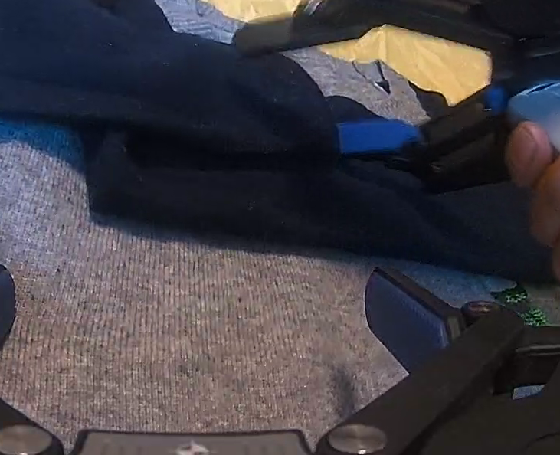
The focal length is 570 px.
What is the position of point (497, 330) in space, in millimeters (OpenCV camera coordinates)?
(37, 18, 93)

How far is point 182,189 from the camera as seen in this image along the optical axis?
187 mm

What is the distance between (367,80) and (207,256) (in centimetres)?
25.4

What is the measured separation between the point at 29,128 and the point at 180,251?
66 millimetres

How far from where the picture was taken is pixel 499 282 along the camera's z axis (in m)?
0.271

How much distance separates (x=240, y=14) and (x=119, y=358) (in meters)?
0.303

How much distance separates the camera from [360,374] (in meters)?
0.180

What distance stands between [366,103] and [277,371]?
0.778 ft

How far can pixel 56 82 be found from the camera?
7.03 inches

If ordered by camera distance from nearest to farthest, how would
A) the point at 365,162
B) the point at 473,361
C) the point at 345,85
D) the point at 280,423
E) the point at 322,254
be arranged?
1. the point at 473,361
2. the point at 280,423
3. the point at 322,254
4. the point at 365,162
5. the point at 345,85

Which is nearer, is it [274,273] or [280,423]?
[280,423]

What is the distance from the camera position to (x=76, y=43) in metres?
0.194

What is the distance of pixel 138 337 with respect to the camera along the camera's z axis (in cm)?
14.7

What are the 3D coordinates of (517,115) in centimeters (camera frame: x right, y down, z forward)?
(8.4, -3.6, 18.5)

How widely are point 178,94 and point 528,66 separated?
12.7 centimetres

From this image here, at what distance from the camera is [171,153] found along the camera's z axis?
192 millimetres

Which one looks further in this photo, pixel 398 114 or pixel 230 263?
pixel 398 114

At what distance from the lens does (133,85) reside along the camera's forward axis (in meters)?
0.194

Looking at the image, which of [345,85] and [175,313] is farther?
[345,85]

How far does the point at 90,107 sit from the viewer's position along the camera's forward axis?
0.177 m

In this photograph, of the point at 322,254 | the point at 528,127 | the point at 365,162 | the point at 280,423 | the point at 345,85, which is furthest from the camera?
the point at 345,85

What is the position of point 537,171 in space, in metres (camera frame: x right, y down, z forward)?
(0.085, -0.015, 0.175)

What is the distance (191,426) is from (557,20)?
16.1cm
